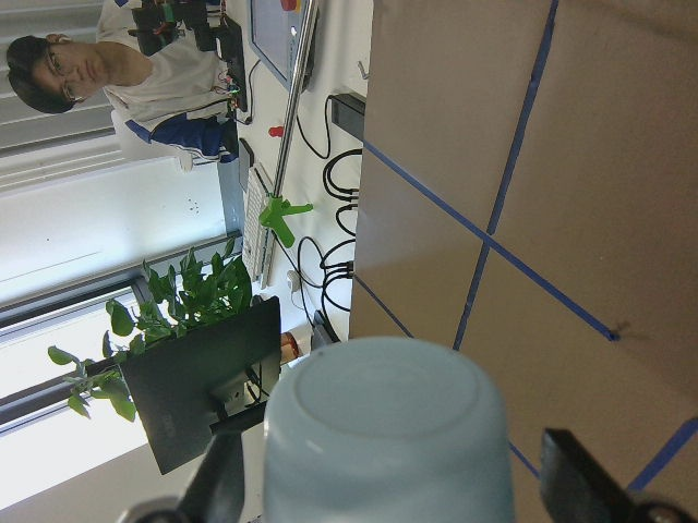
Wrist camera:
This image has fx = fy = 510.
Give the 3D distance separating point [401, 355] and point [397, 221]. approximately 0.552 m
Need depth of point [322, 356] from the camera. approximately 0.134 m
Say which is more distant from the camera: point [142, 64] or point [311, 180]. point [142, 64]
